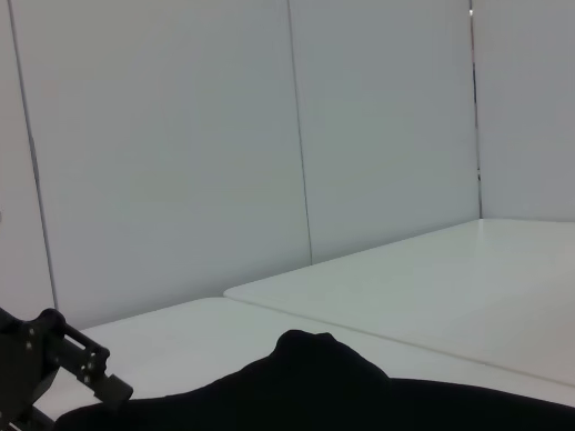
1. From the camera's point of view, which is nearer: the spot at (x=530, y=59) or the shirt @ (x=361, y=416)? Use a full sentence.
Looking at the spot at (x=530, y=59) and the shirt @ (x=361, y=416), the camera sits closer to the shirt @ (x=361, y=416).
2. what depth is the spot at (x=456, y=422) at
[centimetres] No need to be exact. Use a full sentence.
The depth of the spot at (x=456, y=422) is 46 cm.
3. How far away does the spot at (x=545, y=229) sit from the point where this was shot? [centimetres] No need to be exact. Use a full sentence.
The camera depth at the spot at (x=545, y=229) is 108 cm.
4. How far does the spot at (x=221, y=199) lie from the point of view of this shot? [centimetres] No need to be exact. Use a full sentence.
In camera coordinates, the spot at (x=221, y=199) has a depth of 91 cm.
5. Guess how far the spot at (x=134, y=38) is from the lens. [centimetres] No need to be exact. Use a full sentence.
The spot at (x=134, y=38) appears at a camera distance of 81 cm.
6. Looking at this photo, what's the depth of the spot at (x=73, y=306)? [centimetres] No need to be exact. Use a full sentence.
The picture puts the spot at (x=73, y=306) at a depth of 80 cm.
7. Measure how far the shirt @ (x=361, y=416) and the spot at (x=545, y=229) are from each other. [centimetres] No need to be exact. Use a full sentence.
A string stretched from the shirt @ (x=361, y=416) to the spot at (x=545, y=229) would measure 72 cm.
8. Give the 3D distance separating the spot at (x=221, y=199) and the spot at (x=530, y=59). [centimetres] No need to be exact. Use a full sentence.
The Euclidean distance from the spot at (x=221, y=199) to the spot at (x=530, y=59) measures 57 cm.
